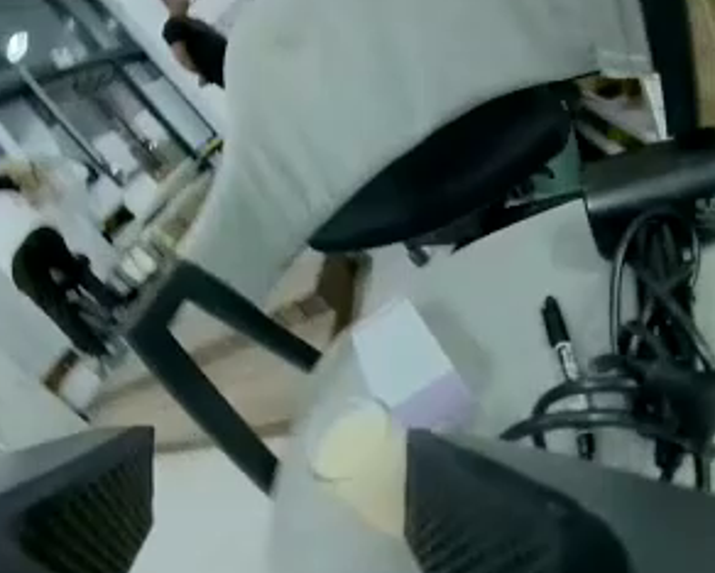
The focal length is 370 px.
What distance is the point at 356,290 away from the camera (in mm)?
1328

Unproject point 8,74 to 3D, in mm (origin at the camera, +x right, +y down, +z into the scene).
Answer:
(-3670, -2282, 2448)

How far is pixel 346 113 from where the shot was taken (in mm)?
420

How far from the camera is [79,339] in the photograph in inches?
70.77

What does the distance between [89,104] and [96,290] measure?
3.073m

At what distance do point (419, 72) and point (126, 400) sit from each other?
2050 mm

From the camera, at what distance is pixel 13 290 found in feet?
6.486

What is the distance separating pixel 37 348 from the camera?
2041 mm

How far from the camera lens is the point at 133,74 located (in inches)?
168.12

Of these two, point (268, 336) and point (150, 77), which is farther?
point (150, 77)

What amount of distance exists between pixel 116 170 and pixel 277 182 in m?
4.297

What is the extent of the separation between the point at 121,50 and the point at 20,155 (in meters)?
3.114

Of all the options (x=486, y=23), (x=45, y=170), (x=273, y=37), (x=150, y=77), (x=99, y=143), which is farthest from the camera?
(x=150, y=77)

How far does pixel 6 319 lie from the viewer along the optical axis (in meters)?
1.882

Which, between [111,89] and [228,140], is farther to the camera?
[111,89]

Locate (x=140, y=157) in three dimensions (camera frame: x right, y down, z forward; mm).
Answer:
(-2708, -1630, 3941)

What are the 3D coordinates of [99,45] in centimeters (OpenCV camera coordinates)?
(-361.4, -352.2, 380.5)

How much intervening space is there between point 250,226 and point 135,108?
5.263 meters

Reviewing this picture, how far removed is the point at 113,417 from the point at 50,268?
3.090 feet

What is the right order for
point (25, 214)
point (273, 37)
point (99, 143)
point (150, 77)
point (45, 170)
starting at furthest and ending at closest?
point (150, 77) > point (99, 143) > point (45, 170) > point (25, 214) > point (273, 37)

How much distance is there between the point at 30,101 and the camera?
9.012ft

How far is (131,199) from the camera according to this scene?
286.9 cm

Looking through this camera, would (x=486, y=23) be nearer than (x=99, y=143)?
Yes
